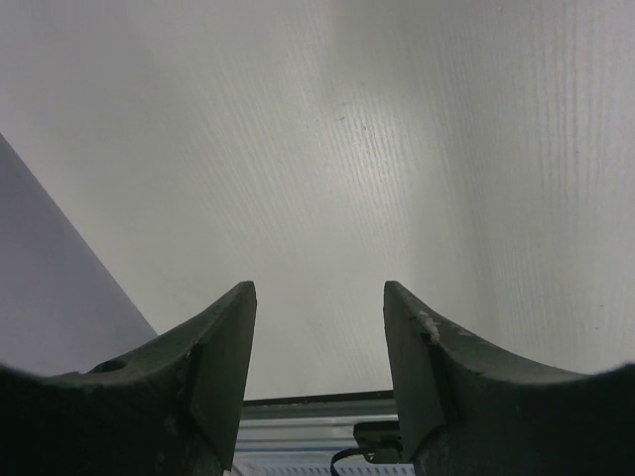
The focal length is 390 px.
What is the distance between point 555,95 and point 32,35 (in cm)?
30.9

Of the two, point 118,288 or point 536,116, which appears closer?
point 536,116

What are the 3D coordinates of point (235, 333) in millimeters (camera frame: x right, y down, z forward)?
(-25, 28, 112)

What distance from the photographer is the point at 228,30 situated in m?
0.216

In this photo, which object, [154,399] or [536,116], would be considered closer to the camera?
[154,399]

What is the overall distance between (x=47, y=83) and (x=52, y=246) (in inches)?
5.81

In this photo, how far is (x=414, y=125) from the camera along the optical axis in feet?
0.755

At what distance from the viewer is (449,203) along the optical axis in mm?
256

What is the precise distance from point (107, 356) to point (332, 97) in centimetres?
35.3

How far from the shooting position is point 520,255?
0.884 feet

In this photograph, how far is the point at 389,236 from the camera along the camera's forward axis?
0.911ft

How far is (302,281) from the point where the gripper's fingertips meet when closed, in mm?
168

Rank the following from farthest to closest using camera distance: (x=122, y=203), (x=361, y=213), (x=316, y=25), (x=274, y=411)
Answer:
1. (x=274, y=411)
2. (x=122, y=203)
3. (x=361, y=213)
4. (x=316, y=25)

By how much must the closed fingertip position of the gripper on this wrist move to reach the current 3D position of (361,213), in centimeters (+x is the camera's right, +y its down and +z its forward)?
(2.9, -3.6, 12.1)

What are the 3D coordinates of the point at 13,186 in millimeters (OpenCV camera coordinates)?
(-245, -40, 302)

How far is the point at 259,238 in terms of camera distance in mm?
297

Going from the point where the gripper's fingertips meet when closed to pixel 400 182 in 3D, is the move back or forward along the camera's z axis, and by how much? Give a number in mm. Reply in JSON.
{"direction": "forward", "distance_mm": 103}

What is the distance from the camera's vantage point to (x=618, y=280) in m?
0.269

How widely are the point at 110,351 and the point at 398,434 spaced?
317 mm

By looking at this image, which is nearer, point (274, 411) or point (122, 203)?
point (122, 203)

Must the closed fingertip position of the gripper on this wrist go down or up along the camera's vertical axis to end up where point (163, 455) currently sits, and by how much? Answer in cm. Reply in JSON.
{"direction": "down", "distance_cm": 1.8}

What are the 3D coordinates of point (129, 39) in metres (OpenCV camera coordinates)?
(-0.115, -0.117, 0.227)

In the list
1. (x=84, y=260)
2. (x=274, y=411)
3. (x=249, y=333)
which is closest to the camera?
(x=249, y=333)

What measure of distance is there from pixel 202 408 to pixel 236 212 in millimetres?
216

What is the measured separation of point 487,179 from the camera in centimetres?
24.2

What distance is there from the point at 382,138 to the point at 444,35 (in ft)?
0.211

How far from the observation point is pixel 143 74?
0.780ft
